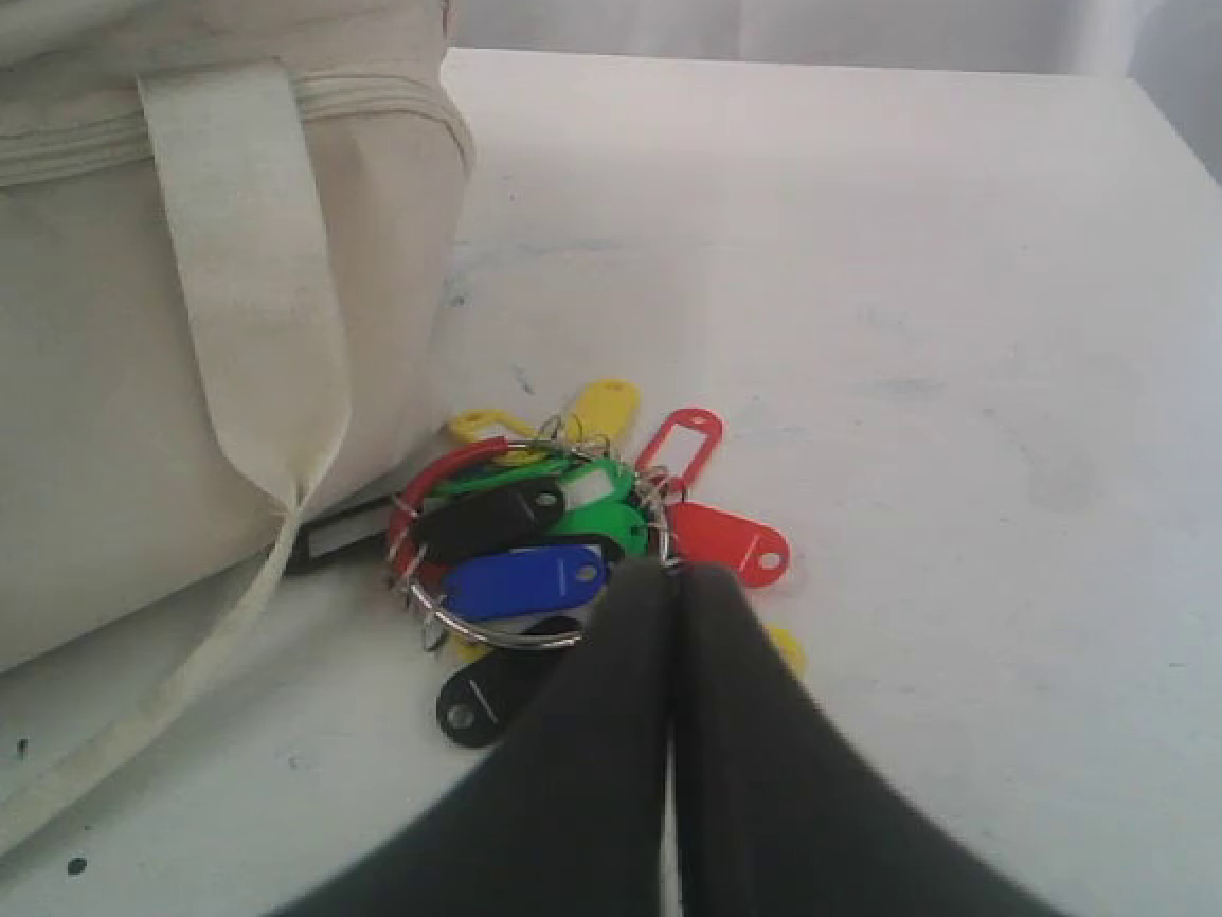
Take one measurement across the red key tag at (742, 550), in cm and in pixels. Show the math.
Physical span ≈ 4.0 cm
Endpoints: (673, 527), (787, 565)
Apparent span = √((787 - 673)² + (565 - 527)²) = 120 px
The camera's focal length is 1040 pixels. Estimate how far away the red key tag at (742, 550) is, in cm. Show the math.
Depth = focal length · physical span / apparent span = 1040 · 4.0 / 120 = 34.7 cm
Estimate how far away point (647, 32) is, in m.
0.800
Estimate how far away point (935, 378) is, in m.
0.442
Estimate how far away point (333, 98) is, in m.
0.314
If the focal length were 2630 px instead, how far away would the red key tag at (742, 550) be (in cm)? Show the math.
Depth = focal length · physical span / apparent span = 2630 · 4.0 / 120 = 87.7 cm
